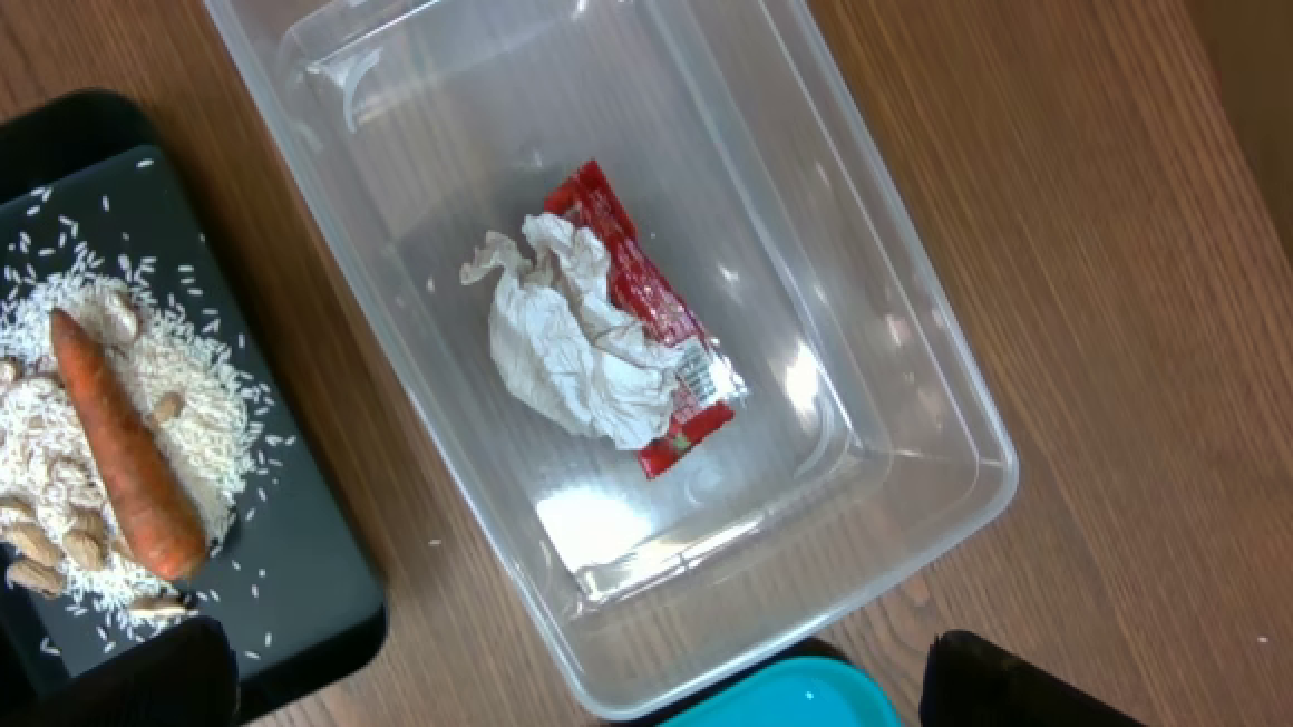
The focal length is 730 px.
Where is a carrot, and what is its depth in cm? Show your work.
Location: (157, 511)
Opposite edges: (52, 334), (189, 574)
Size in the image = √((189 - 52)² + (574 - 334)²) = 276 px
Actual size ≈ 12.1 cm
Depth = focal length · actual size / size in the image = 730 · 12.1 / 276 = 32.0 cm
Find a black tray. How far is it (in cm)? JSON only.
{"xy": [76, 148], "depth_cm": 32.0}
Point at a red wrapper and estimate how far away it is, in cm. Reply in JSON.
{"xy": [582, 201], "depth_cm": 30.4}
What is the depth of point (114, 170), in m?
0.332
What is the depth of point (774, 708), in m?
0.369
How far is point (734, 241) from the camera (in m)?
0.360
